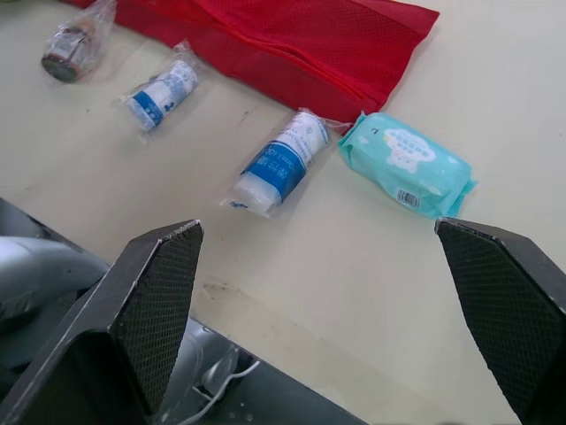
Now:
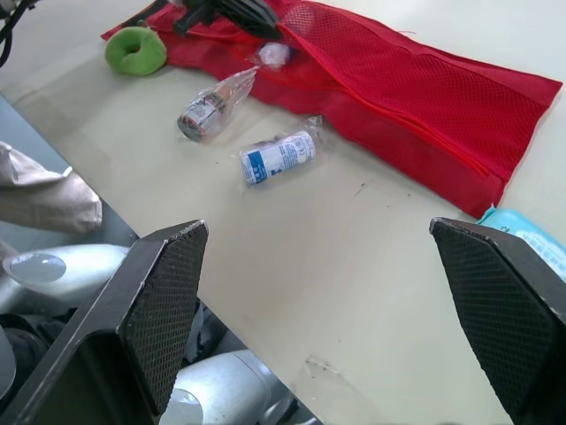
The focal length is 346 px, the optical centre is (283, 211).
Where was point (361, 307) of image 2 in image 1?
[253, 228]
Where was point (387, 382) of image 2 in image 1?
[286, 289]
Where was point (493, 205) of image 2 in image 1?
[363, 113]
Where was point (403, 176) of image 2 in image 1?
[280, 101]
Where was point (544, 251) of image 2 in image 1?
[406, 141]
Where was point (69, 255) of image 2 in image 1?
out of view
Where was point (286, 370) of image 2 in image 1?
hidden
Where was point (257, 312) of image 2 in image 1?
hidden
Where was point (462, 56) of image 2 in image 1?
out of view
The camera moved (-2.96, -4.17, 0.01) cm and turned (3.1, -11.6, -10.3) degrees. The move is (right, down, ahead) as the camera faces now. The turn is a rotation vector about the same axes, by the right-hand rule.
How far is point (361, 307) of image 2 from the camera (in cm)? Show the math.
In image 1: (253, 228)
Lens distortion: small
Corrected for the turn = (253, 228) rotated by (-3.1, 11.6, 10.3) degrees = (319, 247)
Parallax in y = 247 − 307 = -60 px
Pixels from centre = 247 − 211 = 36 px
Depth = (focal length × move down − pixels from centre × move ahead) ÷ parallax = (346 × (-4.17) − 36 × 0.01) ÷ (-60) = (-1442.82 − 0.36) ÷ (-60) = -1443.18 ÷ (-60) = 24.1 cm
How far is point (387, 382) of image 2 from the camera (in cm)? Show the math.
In image 1: (286, 289)
Lens distortion: small
Corrected for the turn = (286, 289) rotated by (-3.1, 11.6, 10.3) degrees = (341, 316)
Parallax in y = 316 − 382 = -66 px
Pixels from centre = 316 − 211 = 105 px
Depth = (focal length × move down − pixels from centre × move ahead) ÷ parallax = (346 × (-4.17) − 105 × 0.01) ÷ (-66) = (-1442.82 − 1.05) ÷ (-66) = -1443.87 ÷ (-66) = 21.9 cm
